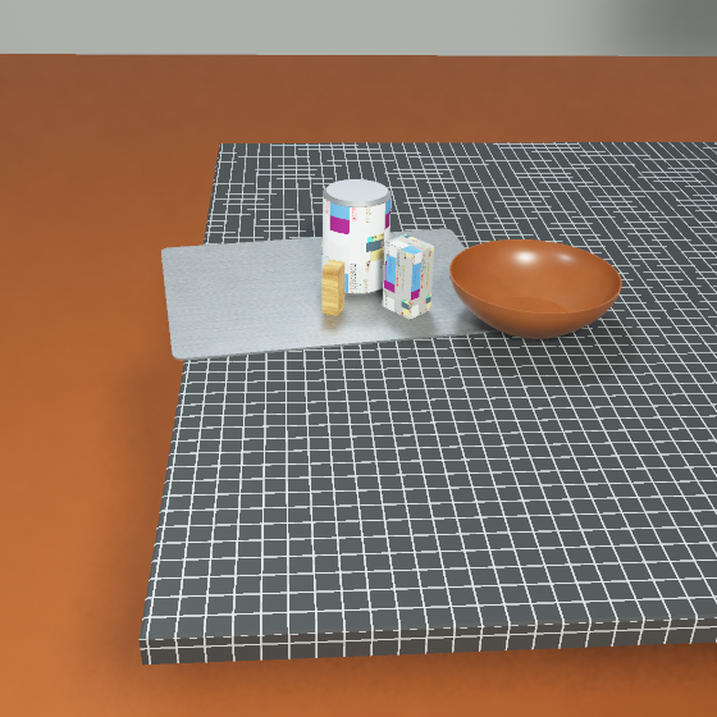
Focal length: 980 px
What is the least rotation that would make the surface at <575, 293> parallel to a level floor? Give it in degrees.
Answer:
approximately 41°
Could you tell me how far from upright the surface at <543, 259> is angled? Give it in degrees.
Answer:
approximately 32°
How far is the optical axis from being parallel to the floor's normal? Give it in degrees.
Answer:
approximately 59°
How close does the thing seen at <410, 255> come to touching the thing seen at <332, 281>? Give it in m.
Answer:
approximately 0.041 m
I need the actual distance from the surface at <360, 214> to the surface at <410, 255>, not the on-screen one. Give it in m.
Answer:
approximately 0.074 m
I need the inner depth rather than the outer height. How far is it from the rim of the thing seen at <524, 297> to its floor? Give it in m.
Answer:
approximately 0.050 m
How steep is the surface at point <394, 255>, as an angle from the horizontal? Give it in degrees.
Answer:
approximately 89°
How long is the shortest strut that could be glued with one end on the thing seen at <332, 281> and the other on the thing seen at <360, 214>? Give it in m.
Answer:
approximately 0.026 m
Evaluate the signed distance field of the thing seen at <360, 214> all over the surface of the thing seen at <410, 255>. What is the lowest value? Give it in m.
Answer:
approximately 0.025 m
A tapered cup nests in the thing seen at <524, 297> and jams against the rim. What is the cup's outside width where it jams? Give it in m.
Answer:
approximately 0.173 m
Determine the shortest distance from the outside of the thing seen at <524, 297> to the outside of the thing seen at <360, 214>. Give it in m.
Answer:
approximately 0.076 m
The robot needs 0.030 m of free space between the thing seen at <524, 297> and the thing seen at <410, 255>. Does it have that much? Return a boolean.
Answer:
false
